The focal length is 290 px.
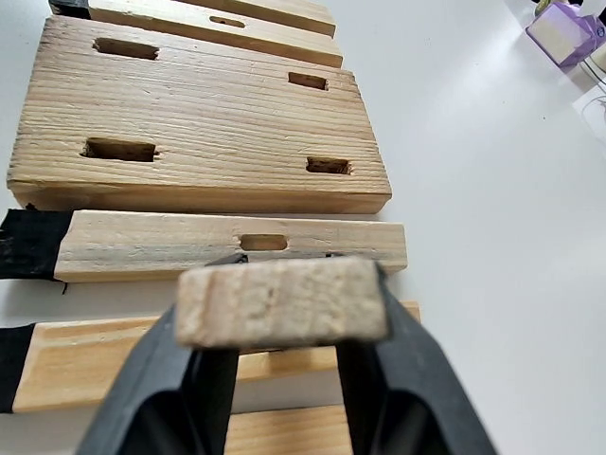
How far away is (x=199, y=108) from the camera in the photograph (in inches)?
6.52

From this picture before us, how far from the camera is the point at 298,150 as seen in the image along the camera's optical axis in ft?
0.59

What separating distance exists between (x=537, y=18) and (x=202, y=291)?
0.74 metres

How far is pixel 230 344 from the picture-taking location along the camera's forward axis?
5.7 centimetres

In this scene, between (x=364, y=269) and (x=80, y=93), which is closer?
(x=364, y=269)

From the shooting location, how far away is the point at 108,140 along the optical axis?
5.62 inches

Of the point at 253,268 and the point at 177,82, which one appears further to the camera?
the point at 177,82

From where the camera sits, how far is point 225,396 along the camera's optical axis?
0.08m

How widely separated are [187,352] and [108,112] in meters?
0.15

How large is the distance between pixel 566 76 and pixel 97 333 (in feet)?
2.40

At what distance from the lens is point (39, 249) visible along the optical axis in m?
0.12

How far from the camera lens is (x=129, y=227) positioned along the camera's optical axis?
5.26 inches

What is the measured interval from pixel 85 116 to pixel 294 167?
11.0cm

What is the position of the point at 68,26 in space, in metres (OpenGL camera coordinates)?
(-0.136, 0.129, -0.167)

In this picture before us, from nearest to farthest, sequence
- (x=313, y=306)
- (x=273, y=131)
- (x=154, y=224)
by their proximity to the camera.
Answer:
1. (x=313, y=306)
2. (x=154, y=224)
3. (x=273, y=131)

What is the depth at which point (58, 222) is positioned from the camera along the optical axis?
5.03 inches

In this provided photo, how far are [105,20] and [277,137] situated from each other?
14.1cm

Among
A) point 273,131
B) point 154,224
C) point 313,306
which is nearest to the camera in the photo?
point 313,306

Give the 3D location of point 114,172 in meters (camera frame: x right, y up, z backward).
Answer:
(-0.087, 0.033, -0.137)

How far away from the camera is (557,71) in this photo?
1.576 ft

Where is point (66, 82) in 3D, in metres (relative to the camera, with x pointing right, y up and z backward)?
(-0.121, 0.084, -0.149)

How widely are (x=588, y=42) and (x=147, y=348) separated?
76.8cm

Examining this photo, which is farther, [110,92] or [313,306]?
[110,92]
